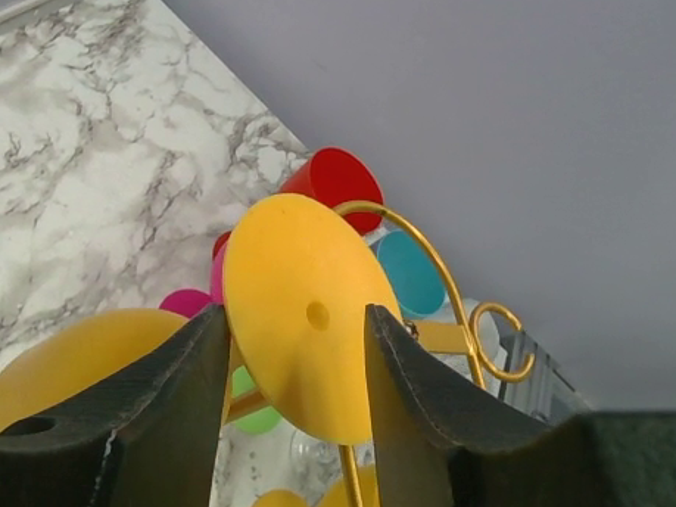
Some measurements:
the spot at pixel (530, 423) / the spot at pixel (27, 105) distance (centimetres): 56.4
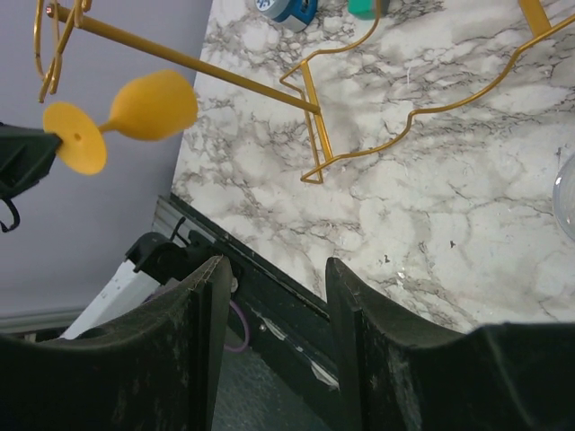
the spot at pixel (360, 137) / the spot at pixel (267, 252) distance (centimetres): 23.7
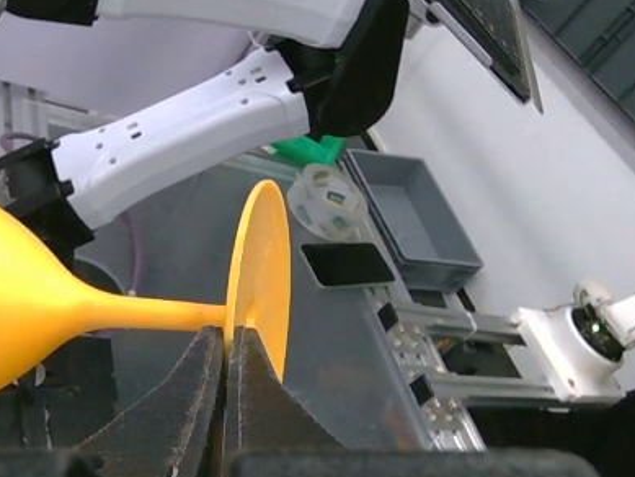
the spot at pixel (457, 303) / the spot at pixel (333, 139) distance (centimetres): 185.0
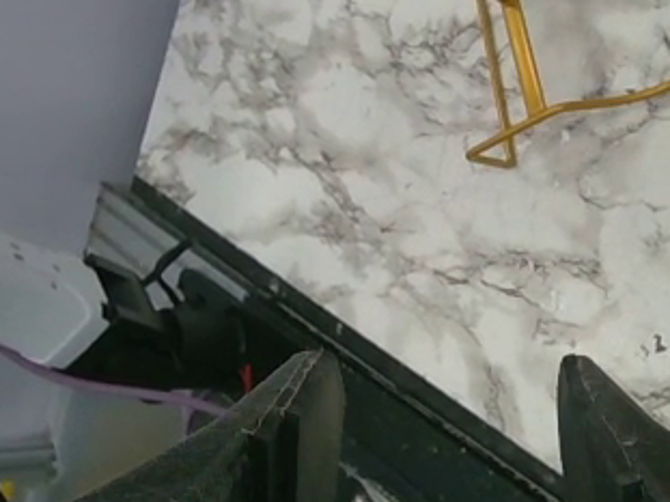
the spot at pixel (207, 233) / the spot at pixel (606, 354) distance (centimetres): 41.4
